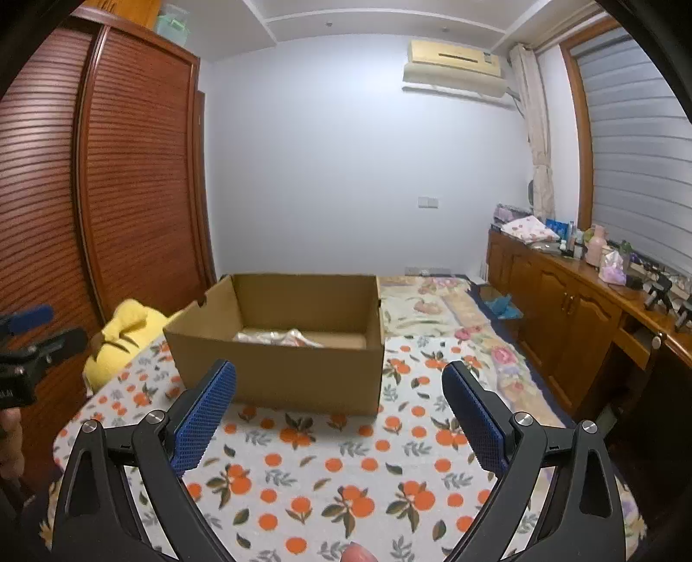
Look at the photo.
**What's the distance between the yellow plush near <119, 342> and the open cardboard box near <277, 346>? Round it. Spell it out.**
two feet

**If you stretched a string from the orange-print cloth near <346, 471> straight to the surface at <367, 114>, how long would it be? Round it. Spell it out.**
seven feet

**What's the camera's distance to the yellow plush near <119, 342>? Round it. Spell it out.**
two feet

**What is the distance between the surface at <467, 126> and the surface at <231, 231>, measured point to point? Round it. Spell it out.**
seven feet

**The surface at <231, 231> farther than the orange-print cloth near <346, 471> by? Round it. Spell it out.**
seven feet

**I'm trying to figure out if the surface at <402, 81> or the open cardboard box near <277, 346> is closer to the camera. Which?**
the open cardboard box near <277, 346>

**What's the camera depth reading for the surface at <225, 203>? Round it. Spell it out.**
seven feet

